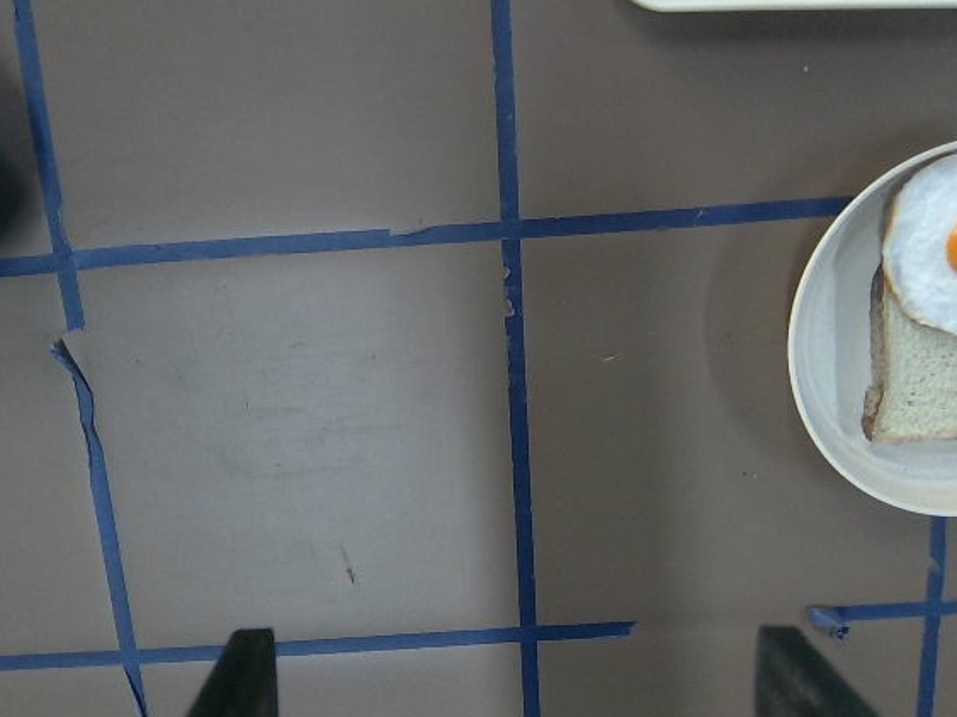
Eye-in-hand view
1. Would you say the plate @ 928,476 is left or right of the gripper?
right
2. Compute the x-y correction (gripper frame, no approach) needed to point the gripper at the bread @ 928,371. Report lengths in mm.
right 240, up 25
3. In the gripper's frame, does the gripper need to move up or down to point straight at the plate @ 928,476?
down
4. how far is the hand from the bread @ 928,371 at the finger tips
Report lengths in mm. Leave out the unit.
356
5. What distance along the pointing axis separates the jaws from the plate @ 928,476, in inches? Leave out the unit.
11.0
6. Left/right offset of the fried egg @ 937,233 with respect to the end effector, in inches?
right 9.0
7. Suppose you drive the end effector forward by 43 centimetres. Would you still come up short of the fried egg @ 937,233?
no
